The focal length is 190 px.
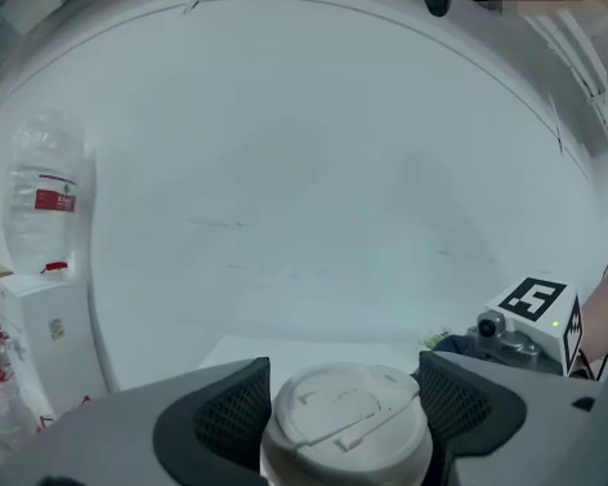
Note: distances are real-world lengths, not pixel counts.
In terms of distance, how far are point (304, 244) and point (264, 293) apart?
0.609 feet

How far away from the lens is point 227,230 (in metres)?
0.57

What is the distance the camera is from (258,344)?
1.655 ft

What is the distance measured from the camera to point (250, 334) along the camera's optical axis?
21.80 inches

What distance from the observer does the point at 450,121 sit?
589 millimetres

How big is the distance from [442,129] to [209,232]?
90.3 cm

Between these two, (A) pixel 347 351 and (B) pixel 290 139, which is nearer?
(A) pixel 347 351

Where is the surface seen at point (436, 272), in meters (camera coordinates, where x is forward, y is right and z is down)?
(0.546, 0.438, 0.093)

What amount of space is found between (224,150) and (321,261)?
453 mm

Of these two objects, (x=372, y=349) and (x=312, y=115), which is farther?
(x=312, y=115)

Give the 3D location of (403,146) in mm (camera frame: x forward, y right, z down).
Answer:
(582, 328, -344)

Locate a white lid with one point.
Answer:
(345, 435)

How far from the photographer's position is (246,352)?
0.46m

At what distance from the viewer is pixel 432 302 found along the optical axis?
0.54 m

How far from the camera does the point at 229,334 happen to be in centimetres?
55.0

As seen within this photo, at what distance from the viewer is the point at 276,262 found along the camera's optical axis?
566 millimetres

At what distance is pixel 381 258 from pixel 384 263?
0.73 inches
